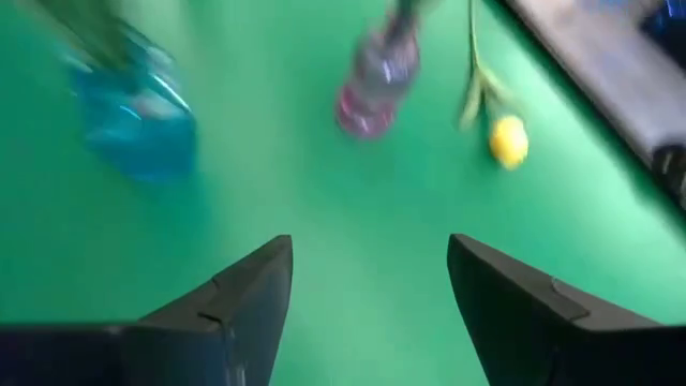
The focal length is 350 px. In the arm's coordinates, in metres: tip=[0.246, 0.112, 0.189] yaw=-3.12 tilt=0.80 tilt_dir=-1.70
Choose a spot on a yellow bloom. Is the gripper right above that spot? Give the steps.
Yellow bloom: at (508, 138)
Spot straight below the gripper: (315, 313)
Gap right in the picture: about 0.201 m
Gap up in the picture: about 0.180 m
Picture right, in the arm's axes = (cos(yaw), sin(yaw)) = (cos(-3.12), sin(-3.12)) = (-1.000, -0.022)
Picture up, in the arm's axes = (-sin(yaw), cos(yaw)) = (0.022, -1.000)
Move = gap right * picture right + gap up * picture up = 0.201 * (-1.000, -0.022) + 0.180 * (0.022, -1.000) = (-0.197, -0.184) m
Goal = tip + move = (0.246, 0.112) + (-0.197, -0.184) = (0.049, -0.072) m
Length of the move = sqrt((-0.197)^2 + (-0.184)^2) = 0.270 m
Lined up (within 0.02 m)? 0.270 >= 0.02, so no
